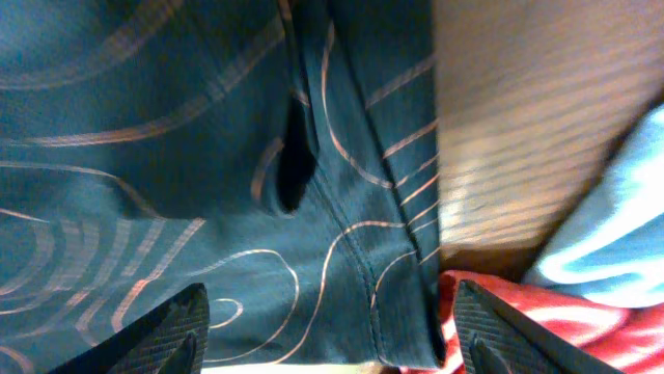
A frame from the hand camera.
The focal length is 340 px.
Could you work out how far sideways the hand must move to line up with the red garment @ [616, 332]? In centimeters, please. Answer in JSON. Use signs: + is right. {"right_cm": 9.6}
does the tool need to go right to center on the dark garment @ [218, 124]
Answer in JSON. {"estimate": false}
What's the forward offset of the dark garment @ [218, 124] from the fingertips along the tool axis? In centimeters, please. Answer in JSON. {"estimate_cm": 1.2}
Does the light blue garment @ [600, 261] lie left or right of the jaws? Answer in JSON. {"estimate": "right"}
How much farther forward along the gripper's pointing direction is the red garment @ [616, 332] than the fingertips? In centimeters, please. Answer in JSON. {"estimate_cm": 0.9}
